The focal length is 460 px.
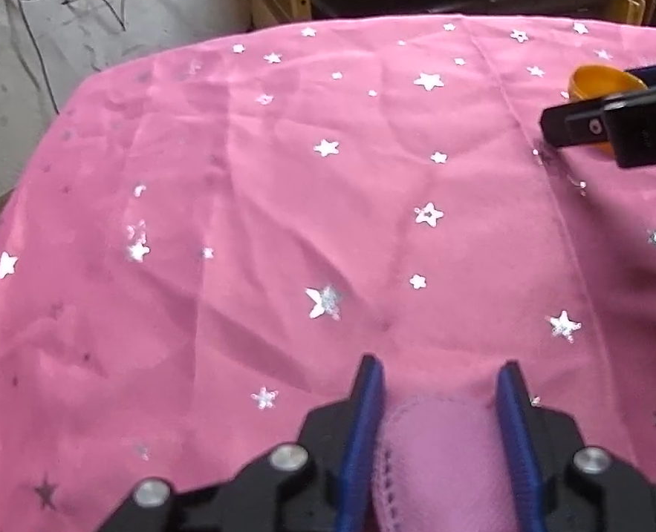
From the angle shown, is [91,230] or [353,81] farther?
[353,81]

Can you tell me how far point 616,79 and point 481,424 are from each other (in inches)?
7.16

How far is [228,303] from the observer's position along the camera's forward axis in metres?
0.155

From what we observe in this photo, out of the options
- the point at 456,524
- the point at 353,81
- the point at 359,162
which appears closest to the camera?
the point at 456,524

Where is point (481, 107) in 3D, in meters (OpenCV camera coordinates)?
(0.071, -0.077, 0.201)

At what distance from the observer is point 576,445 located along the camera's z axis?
0.079 metres

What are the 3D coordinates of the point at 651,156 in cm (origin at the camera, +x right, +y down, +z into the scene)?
(9.0, -3.2, 10.3)

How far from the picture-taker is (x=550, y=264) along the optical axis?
14.4cm

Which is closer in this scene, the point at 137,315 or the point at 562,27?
the point at 137,315

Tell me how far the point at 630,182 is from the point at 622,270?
0.051 metres

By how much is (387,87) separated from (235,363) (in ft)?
0.511

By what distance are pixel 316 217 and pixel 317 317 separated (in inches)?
1.71

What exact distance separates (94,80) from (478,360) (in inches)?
12.56

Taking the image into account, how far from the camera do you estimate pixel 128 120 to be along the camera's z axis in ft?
0.792

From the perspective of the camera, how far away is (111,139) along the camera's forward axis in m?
0.233

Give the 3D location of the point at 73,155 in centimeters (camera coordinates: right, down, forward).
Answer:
(-15.2, -6.2, 23.3)

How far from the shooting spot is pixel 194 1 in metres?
1.235

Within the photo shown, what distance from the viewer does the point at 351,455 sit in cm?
8.4

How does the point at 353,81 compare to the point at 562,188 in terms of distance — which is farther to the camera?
the point at 353,81

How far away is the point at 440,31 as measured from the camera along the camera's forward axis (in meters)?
0.253

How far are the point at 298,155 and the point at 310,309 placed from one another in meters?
0.079

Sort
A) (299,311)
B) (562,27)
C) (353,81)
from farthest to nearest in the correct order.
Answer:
1. (562,27)
2. (353,81)
3. (299,311)

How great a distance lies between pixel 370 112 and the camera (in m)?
0.209
